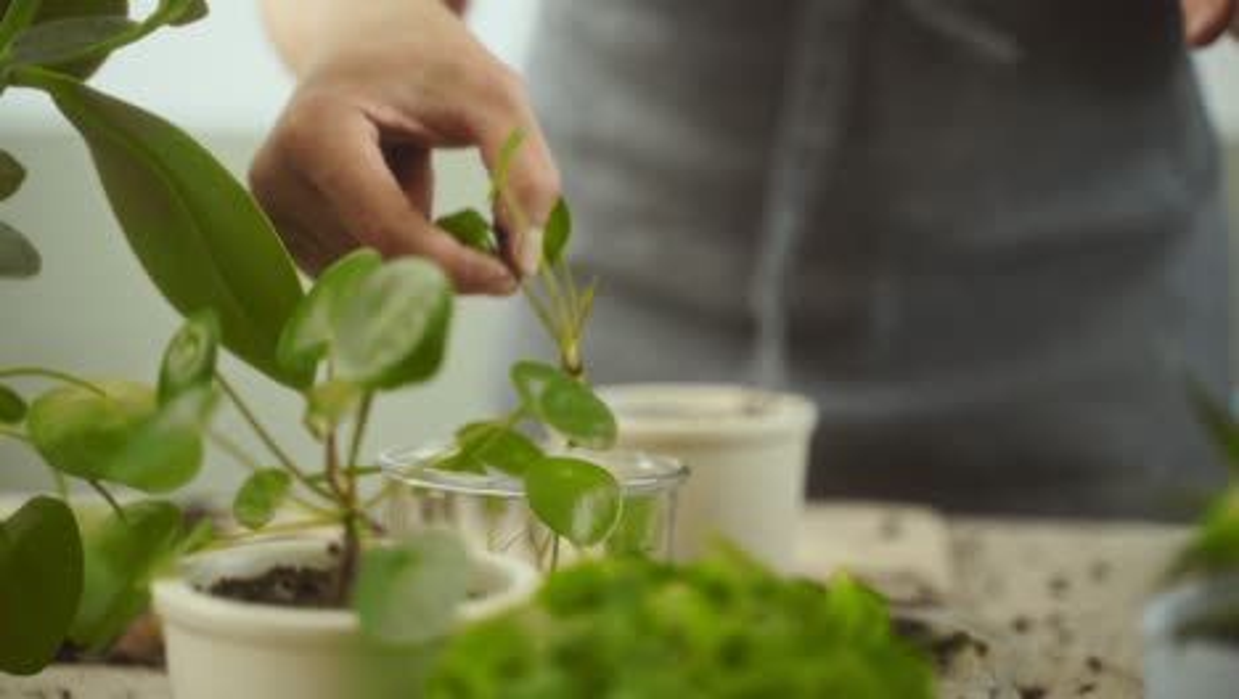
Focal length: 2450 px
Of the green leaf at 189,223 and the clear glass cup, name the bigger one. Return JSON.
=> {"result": "green leaf"}
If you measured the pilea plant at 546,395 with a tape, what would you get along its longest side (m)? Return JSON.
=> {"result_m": 0.123}
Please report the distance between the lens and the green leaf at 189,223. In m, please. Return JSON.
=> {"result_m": 0.755}
